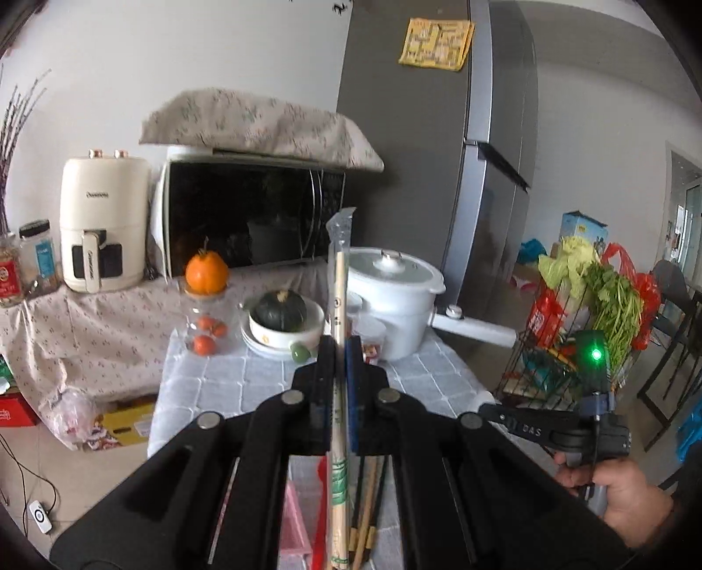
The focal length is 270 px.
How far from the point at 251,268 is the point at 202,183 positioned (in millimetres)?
232

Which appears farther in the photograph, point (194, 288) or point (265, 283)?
point (265, 283)

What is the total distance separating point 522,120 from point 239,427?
1.16 m

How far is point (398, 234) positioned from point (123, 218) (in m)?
0.73

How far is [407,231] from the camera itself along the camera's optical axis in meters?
0.77

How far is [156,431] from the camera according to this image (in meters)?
0.28

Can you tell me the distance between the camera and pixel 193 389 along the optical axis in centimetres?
37.0

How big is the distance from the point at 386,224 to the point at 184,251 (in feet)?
1.91

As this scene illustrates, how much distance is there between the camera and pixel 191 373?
40.3cm

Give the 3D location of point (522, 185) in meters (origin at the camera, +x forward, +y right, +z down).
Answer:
(0.907, 0.776, -0.384)

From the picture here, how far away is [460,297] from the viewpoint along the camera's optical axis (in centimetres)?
69.0

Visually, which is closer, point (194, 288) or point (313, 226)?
point (194, 288)

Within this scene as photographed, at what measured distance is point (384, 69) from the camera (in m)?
0.71

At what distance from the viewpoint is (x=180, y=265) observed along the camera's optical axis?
484mm

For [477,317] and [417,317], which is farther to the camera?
[477,317]

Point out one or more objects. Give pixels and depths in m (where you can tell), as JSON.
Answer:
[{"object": "white pot", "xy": [391, 281], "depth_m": 0.474}, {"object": "orange fruit", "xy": [206, 274], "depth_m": 0.414}, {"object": "fridge", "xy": [439, 154], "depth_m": 0.649}, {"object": "dark green squash", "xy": [281, 309], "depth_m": 0.490}, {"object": "cream appliance", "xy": [103, 228]}, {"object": "white bowl", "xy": [285, 336], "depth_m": 0.453}]

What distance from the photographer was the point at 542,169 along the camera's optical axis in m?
2.08

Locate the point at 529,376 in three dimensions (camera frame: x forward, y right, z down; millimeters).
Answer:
(477, 438, 232)
